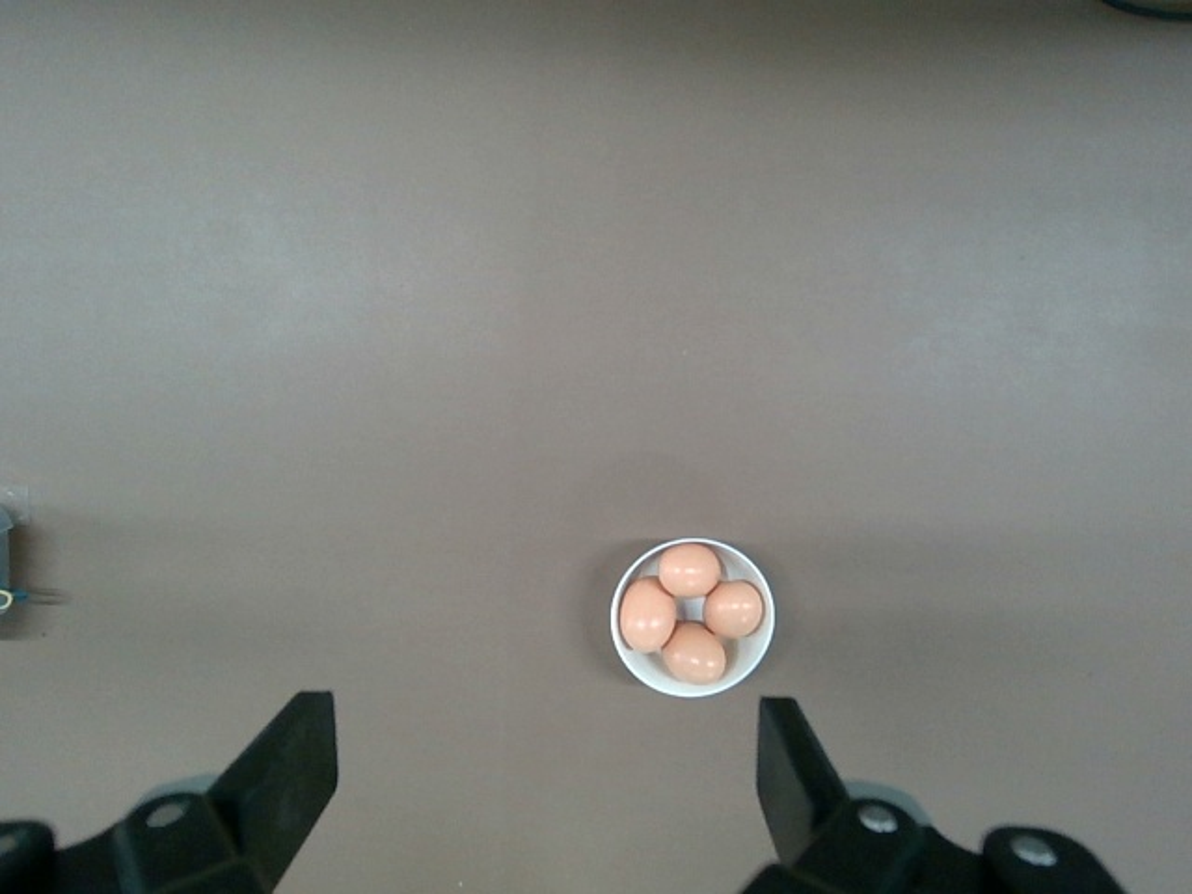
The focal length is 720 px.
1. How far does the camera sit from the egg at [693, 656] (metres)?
The depth is 0.507 m.
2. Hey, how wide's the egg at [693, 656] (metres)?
I'd say 0.043 m.
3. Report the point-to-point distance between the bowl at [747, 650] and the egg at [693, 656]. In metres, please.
Roughly 0.048 m in a straight line.
